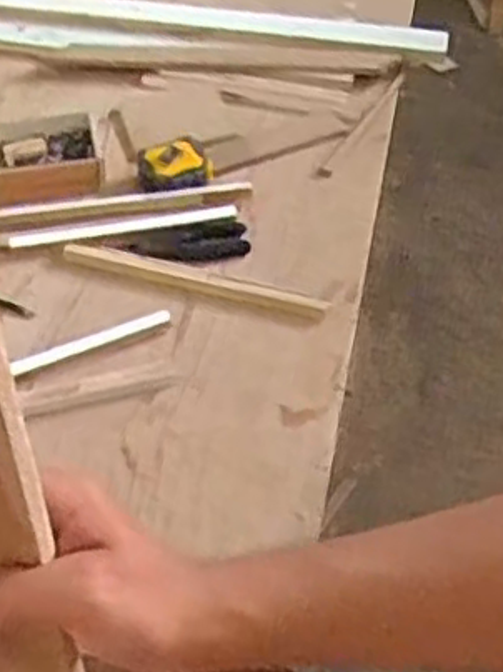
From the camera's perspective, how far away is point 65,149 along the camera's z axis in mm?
1129

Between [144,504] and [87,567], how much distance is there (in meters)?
0.461

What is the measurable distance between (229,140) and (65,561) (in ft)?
2.753

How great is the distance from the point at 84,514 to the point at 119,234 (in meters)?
0.669

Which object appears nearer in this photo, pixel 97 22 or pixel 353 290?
pixel 353 290

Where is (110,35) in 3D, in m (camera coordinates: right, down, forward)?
(-0.196, -0.418, 1.308)

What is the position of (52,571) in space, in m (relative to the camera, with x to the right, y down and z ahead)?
(-0.076, 0.090, 0.367)

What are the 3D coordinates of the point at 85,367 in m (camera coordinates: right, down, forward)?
(-0.155, 0.030, 0.891)

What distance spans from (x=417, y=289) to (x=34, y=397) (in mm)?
1197

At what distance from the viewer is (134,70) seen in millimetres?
1246

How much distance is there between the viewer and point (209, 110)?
3.945ft

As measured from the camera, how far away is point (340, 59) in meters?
1.257

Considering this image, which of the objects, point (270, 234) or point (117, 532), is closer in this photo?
point (117, 532)

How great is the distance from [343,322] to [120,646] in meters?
0.603

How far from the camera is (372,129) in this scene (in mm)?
1198

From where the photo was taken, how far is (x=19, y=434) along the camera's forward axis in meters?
0.320

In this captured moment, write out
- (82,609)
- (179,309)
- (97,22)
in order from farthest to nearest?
(97,22), (179,309), (82,609)

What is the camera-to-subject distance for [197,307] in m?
0.956

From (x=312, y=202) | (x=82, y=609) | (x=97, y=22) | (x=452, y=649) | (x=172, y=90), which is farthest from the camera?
(x=97, y=22)

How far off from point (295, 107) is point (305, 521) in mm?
615

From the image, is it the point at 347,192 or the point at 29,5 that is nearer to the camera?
the point at 347,192

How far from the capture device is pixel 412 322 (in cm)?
191.5

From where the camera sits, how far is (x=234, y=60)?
1260 mm
